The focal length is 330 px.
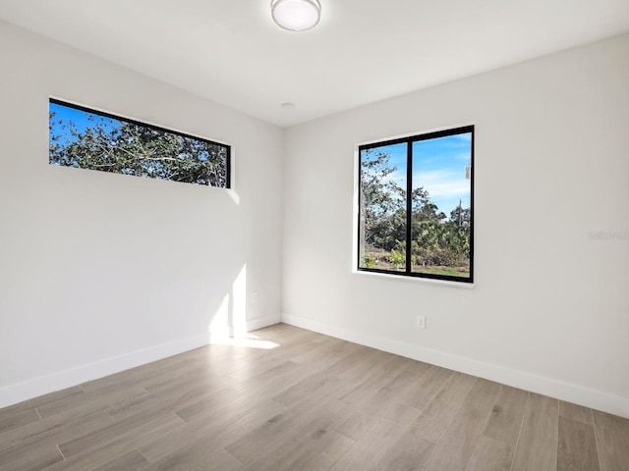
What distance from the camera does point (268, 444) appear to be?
1.93 metres

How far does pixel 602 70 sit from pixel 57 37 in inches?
154

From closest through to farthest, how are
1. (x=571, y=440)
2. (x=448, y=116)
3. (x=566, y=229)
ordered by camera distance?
1. (x=571, y=440)
2. (x=566, y=229)
3. (x=448, y=116)

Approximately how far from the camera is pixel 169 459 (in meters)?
1.78

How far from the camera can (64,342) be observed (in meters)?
2.53

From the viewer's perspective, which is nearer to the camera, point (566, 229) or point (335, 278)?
point (566, 229)

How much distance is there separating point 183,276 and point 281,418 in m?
1.73

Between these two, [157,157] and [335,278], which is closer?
[157,157]

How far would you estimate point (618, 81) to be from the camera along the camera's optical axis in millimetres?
2266

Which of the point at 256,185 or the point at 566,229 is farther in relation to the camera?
the point at 256,185

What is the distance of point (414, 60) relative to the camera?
2.63 m

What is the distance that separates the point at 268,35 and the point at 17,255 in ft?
7.65

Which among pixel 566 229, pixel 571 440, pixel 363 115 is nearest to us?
pixel 571 440

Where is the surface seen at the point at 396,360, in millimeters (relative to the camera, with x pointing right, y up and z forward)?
(785, -1198, 3172)

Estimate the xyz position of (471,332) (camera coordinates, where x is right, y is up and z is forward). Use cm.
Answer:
(136, -84, 288)

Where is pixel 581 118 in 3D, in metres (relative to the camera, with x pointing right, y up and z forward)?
(1.92, 0.85, 2.39)

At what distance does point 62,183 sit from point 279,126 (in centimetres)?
253

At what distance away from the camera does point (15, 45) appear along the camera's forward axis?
2.29 m

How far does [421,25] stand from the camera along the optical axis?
218 centimetres

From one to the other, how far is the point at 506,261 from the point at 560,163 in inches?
32.6

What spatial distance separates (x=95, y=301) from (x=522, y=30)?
3.72 m

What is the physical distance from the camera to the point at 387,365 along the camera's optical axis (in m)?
3.06

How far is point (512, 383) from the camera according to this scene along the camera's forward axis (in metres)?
2.65
